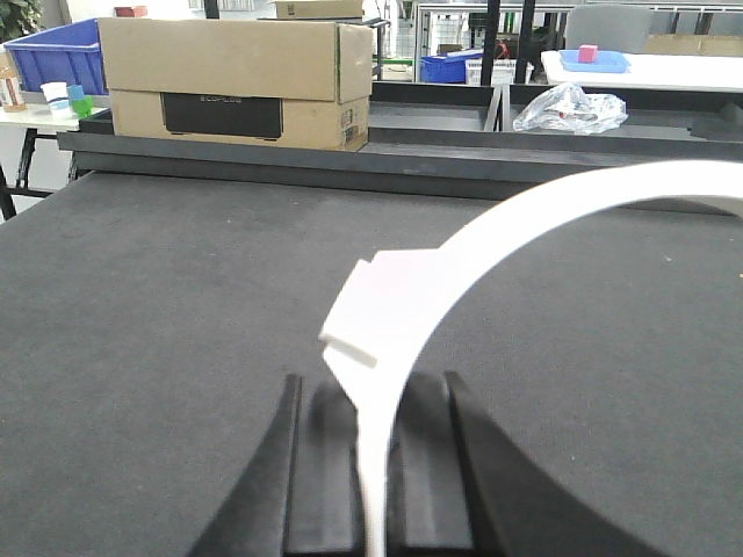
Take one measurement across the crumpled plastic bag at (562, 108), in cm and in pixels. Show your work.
Actual size ≈ 27.0 cm
Opposite edges: (527, 107), (626, 111)
Size in pixels = √((626 - 527)² + (111 - 107)²) = 99 px
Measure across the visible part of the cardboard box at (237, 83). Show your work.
Actual size ≈ 53.5 cm
Opposite edges: (106, 82), (372, 86)
Size in pixels = √((372 - 106)² + (86 - 82)²) = 266 px
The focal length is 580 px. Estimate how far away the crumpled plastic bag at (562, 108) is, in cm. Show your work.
Distance from the camera = focal length × actual size / size in pixels = 580 × 27.0 / 99 = 158.2 cm
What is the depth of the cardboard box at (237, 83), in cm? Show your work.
Distance from the camera = focal length × actual size / size in pixels = 580 × 53.5 / 266 = 116.7 cm
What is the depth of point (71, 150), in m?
1.19
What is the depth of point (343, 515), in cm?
7.8
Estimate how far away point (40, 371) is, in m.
0.64
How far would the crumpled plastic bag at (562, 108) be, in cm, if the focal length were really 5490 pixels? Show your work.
Distance from the camera = focal length × actual size / size in pixels = 5490 × 27.0 / 99 = 1497.3 cm
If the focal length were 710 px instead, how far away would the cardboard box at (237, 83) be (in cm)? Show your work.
Distance from the camera = focal length × actual size / size in pixels = 710 × 53.5 / 266 = 142.8 cm
